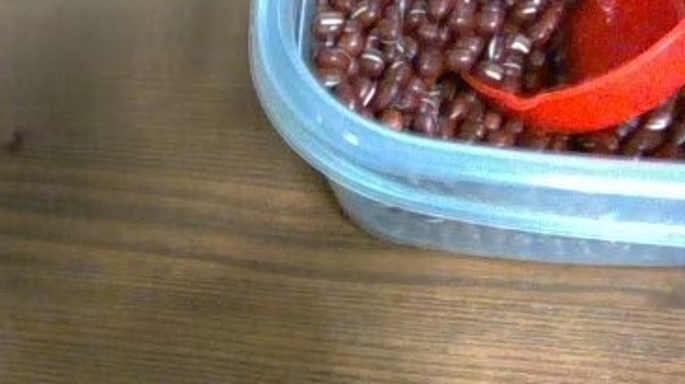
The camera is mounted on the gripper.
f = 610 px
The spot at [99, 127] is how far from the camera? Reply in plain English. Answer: Estimated at 20 centimetres.
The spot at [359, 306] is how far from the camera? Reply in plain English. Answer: Estimated at 18 centimetres.
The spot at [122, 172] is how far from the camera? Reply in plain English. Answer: Estimated at 20 centimetres.
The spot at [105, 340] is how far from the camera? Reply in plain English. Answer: Estimated at 17 centimetres.
